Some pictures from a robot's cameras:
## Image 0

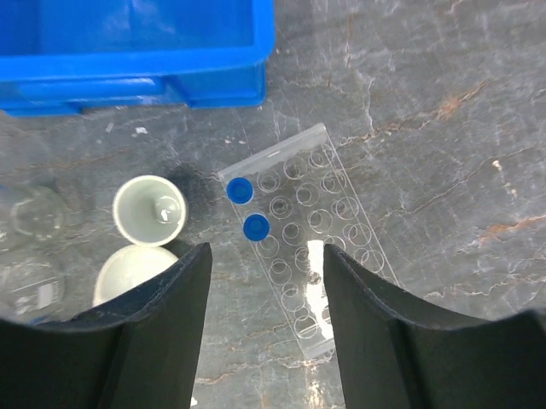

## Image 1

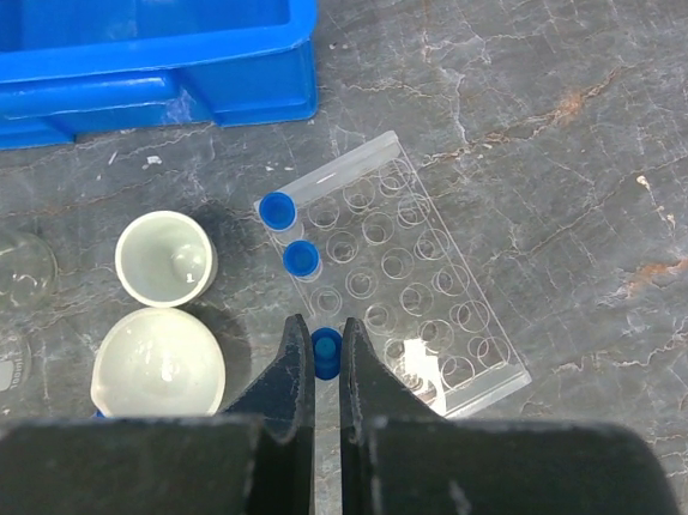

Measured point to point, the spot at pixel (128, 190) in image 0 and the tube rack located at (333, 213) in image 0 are 14.1 cm apart.
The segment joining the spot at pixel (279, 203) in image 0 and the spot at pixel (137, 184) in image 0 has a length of 9.8 cm.
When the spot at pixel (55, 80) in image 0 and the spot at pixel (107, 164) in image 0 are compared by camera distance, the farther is the spot at pixel (107, 164) in image 0.
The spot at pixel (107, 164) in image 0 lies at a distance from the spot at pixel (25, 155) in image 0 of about 6.2 cm.
